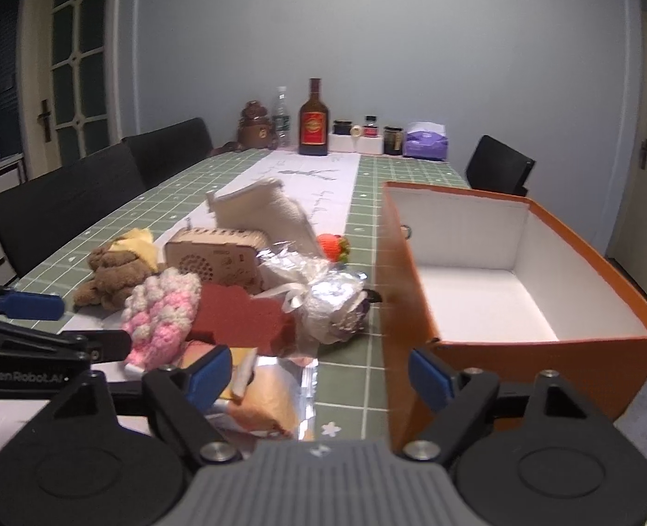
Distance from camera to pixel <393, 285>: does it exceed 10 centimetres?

yes

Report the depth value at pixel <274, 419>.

21.3 centimetres

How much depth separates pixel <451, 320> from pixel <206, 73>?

76.7 centimetres

